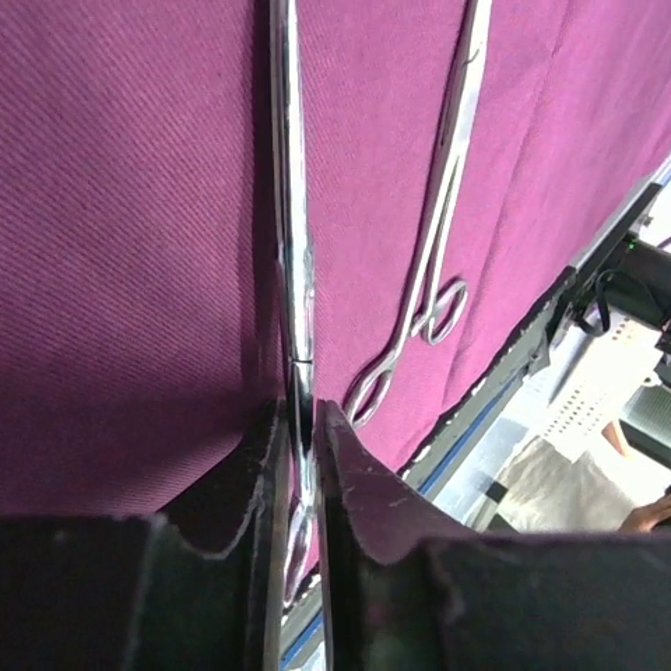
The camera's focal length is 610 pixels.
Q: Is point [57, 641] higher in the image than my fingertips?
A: no
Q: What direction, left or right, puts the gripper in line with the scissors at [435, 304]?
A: right
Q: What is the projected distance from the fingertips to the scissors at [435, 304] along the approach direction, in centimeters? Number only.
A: 5.8
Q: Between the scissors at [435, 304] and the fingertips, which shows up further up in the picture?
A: the scissors at [435, 304]
